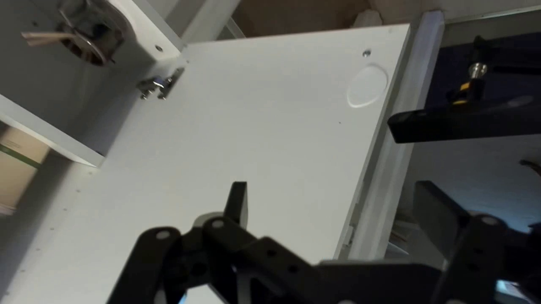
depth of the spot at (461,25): 187cm.
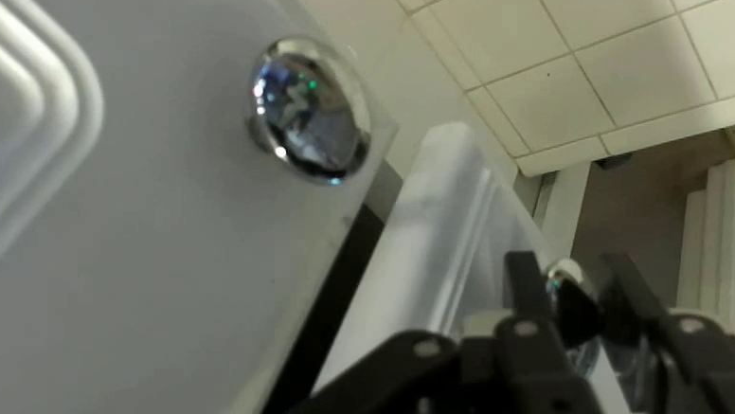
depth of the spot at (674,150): 196cm.
